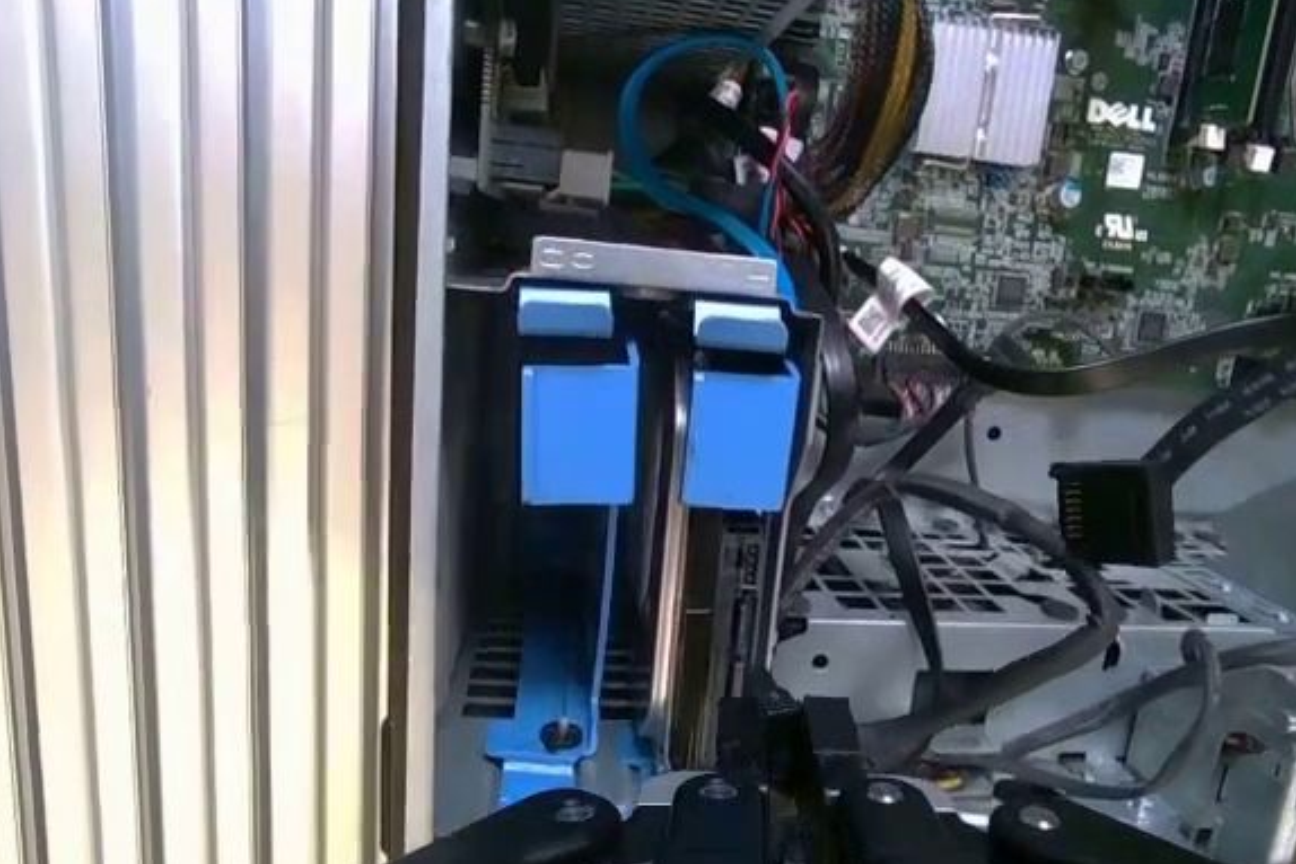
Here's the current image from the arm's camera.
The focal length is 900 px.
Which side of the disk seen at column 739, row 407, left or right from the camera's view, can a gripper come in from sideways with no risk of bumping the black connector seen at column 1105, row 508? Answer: Left
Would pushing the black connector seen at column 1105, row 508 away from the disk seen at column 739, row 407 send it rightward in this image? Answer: Yes
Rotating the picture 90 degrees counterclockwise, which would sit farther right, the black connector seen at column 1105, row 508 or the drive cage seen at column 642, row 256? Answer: The black connector
